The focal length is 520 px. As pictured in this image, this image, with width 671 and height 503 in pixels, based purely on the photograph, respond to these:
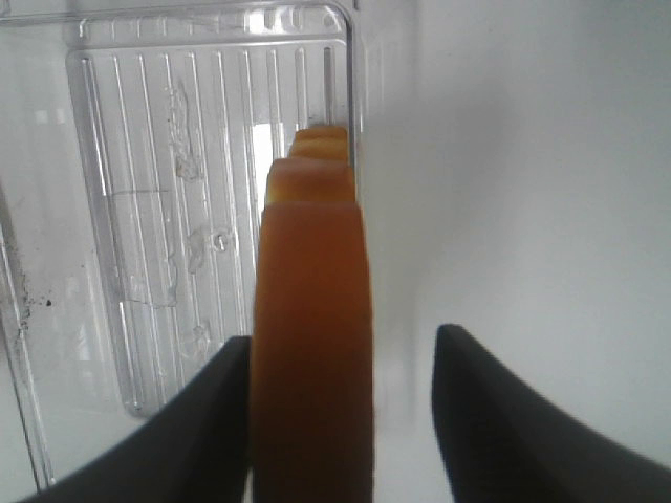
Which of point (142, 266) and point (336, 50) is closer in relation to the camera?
point (336, 50)

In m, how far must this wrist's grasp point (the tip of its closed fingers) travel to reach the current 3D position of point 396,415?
0.12

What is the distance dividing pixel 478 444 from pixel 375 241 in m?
0.13

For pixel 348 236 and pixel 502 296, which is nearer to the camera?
pixel 348 236

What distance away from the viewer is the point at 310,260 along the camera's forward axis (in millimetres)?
89

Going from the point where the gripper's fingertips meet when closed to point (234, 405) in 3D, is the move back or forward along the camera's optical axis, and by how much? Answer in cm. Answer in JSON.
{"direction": "back", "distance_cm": 2.3}

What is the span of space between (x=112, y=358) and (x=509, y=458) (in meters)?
0.22

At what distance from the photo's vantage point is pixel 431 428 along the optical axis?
0.23 m

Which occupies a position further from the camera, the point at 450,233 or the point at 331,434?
the point at 450,233

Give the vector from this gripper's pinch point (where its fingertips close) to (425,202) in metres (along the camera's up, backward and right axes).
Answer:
(0.043, -0.083, 0.034)

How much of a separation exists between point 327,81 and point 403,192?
0.05m

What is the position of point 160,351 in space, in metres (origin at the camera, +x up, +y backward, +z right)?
(-0.056, -0.245, -0.081)

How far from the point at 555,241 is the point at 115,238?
183 mm

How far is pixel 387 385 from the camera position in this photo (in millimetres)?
228

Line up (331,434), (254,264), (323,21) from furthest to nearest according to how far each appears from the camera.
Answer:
(254,264) > (323,21) > (331,434)

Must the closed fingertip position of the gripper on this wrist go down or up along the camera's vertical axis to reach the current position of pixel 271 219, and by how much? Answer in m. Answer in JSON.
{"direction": "up", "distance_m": 0.034}

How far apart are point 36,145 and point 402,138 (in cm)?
15.7

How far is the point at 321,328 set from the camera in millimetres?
85

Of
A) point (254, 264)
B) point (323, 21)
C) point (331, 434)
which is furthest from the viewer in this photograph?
point (254, 264)

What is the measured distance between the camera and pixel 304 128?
20.5 centimetres

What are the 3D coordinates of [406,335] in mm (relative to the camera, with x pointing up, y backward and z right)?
(-44, -220, 29)

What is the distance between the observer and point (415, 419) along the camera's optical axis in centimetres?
23.0

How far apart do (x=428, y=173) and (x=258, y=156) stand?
68 mm

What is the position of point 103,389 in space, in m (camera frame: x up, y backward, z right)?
(-0.076, -0.257, -0.113)

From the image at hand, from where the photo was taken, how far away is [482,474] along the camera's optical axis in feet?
0.29

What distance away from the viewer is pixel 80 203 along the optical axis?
9.16 inches

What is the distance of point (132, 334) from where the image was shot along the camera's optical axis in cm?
24.6
